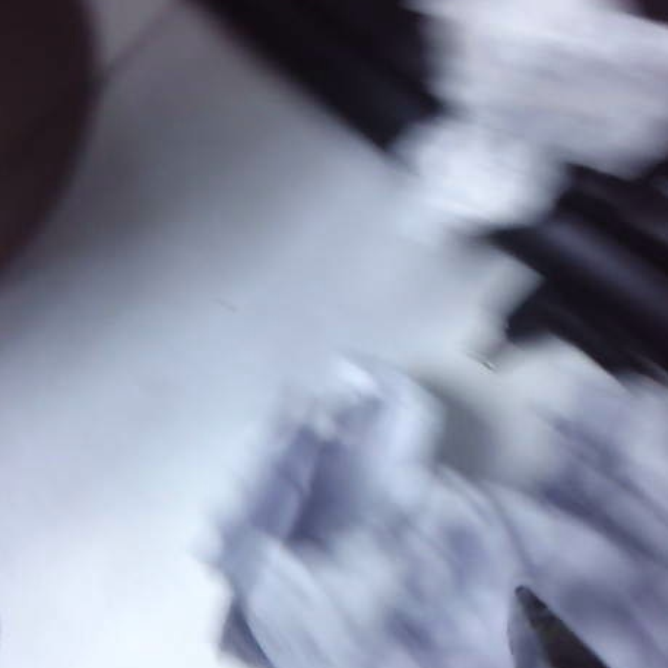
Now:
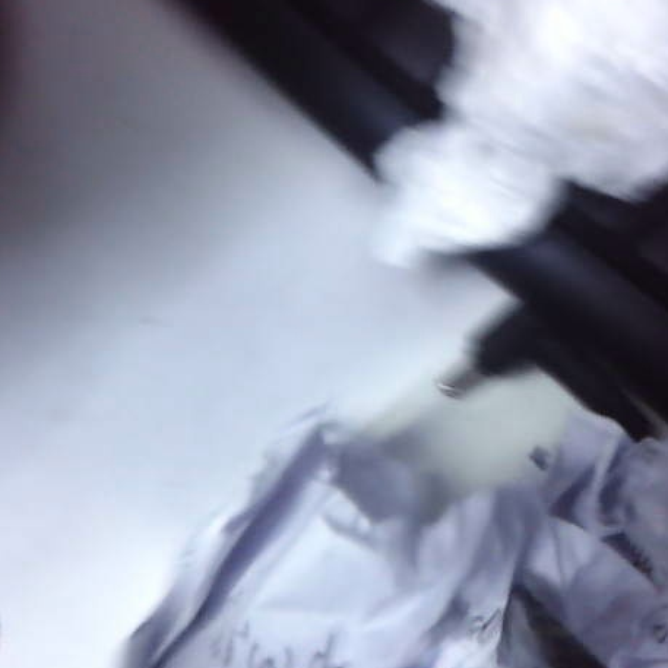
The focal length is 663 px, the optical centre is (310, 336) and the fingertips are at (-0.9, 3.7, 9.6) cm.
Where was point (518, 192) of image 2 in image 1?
[523, 174]
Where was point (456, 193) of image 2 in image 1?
[471, 179]
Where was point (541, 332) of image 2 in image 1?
[558, 303]
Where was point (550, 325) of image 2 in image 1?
[565, 296]
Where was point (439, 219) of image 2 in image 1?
[457, 203]
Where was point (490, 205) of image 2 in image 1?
[502, 188]
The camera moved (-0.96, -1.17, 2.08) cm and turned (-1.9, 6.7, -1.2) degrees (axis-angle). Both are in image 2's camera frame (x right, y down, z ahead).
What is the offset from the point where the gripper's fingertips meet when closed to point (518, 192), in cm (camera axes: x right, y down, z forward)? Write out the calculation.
Match in image 1: (523, 174)
Lens distortion: small
Without the rotation = (523, 174) rotated by (1.9, -6.7, 1.2) degrees = (445, 159)
Shift in x = 445 − 518 = -73 px
Pixels from centre = 445 − 310 = 135 px
Depth = (focal length × move right − pixels from centre × move ahead) / shift = (663 × (-0.96) − 135 × 2.08) / (-73) = (-636.48 − 280.8) / (-73) = -917.28 / (-73) = 12.6 cm
Right of the camera = (x − centre x) × depth / focal length = (518 − 310) × 12.6 / 663 = 4.0 cm
Down from the camera = (y − centre y) × depth / focal length = (192 − 336) × 12.6 / 663 = -2.7 cm
Offset = (right, down, depth) − fingertips = (4.0, -2.7, 12.6) − (-0.9, 3.7, 9.6) = (4.9, -6.4, 3.0) cm
Would closing now pinch that exact spot? no
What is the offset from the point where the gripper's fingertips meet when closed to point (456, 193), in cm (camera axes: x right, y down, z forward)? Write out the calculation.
Match in image 1: (471, 179)
Lens distortion: small
Without the rotation = (471, 179) rotated by (1.9, -6.7, 1.2) degrees = (395, 162)
Shift in x = 395 − 456 = -61 px
Pixels from centre = 395 − 310 = 85 px
Depth = (focal length × move right − pixels from centre × move ahead) / shift = (663 × (-0.96) − 85 × 2.08) / (-61) = (-636.48 − 176.8) / (-61) = -813.28 / (-61) = 13.3 cm
Right of the camera = (x − centre x) × depth / focal length = (456 − 310) × 13.3 / 663 = 2.9 cm
Down from the camera = (y − centre y) × depth / focal length = (193 − 336) × 13.3 / 663 = -2.9 cm
Offset = (right, down, depth) − fingertips = (2.9, -2.9, 13.3) − (-0.9, 3.7, 9.6) = (3.8, -6.6, 3.7) cm
Would closing now pinch that exact spot? no
